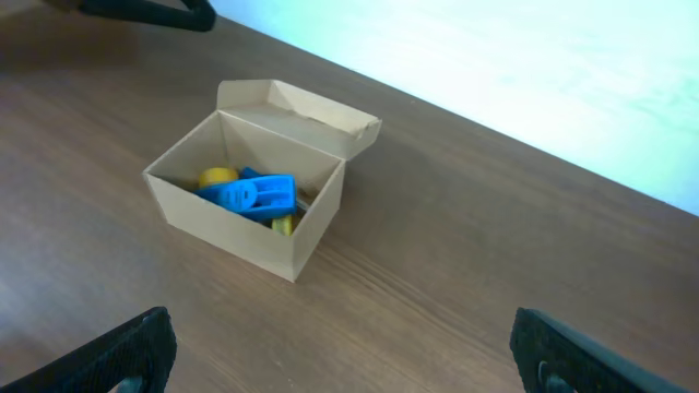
Would you say the spot at column 538, row 212 or the spot at column 110, row 278 is farther from the camera? spot at column 538, row 212
Camera-to-spot at column 454, row 51 range? I need it in inches. Leave out the unit. 24.5
What is the distance between the camera and the spot at column 170, row 203? I need it in inches. Leave out the unit. 16.2
How far into the scene is the spot at column 468, row 109, counting from the camera? I need it in inches. Leave out the unit. 26.8
Tell me how far into the scene the spot at column 489, row 45 sits, measured from the camera. I need it in inches. Leave out the unit. 23.2
Please tell me the depth of the spot at column 16, row 157 as seen from the camera. I need it in inches. Leave out the unit. 20.2
